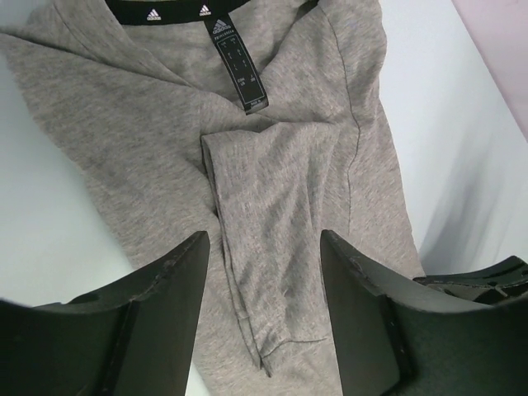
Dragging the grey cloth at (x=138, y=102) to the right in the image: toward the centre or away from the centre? toward the centre
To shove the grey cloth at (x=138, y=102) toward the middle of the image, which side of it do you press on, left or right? left
